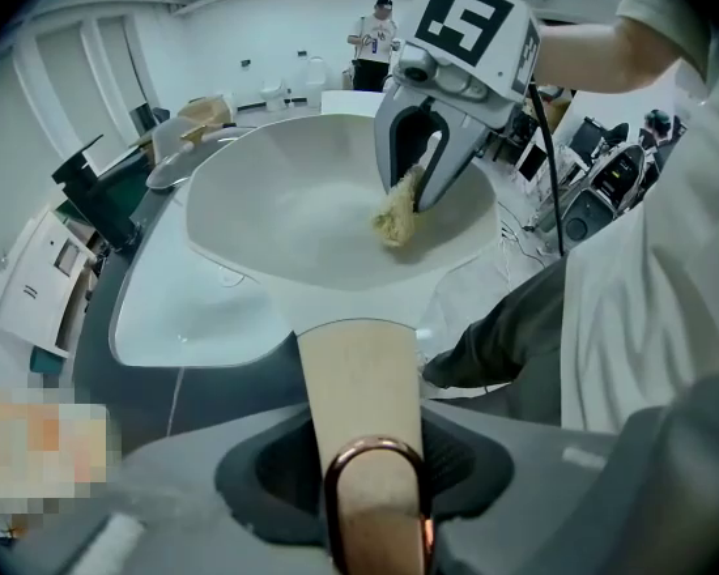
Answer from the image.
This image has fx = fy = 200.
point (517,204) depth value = 166.4 centimeters.
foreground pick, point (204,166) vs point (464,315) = Point (204,166).
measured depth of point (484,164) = 208.2 centimeters.
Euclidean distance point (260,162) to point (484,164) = 292.0 centimeters.
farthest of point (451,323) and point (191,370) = Point (451,323).
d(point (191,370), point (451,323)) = 107.5 centimeters.
